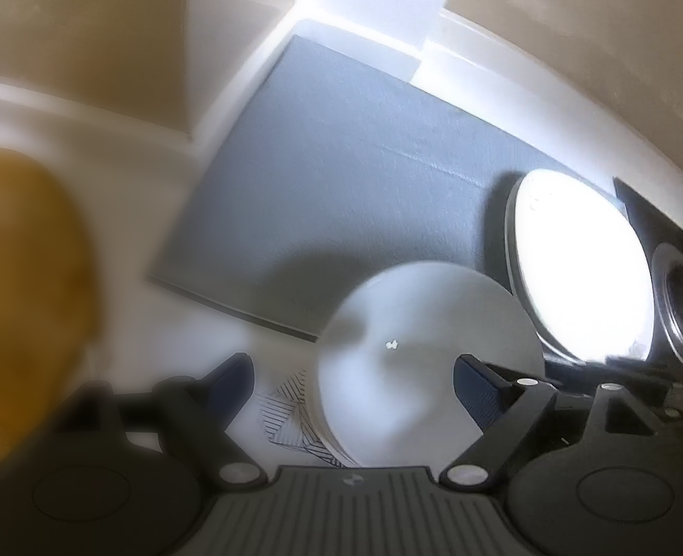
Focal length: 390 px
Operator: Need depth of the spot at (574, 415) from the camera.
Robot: 77 mm
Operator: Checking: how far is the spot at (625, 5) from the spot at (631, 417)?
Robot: 539 mm
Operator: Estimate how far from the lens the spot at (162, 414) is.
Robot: 81 mm
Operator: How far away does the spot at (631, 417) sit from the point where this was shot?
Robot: 70 mm
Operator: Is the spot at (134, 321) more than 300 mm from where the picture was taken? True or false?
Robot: False
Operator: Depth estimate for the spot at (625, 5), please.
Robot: 301 mm
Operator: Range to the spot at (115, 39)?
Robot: 178 mm
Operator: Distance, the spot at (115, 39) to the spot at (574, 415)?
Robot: 290 mm
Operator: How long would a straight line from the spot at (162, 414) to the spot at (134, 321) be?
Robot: 193 mm
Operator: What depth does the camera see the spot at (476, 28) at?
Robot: 426 mm
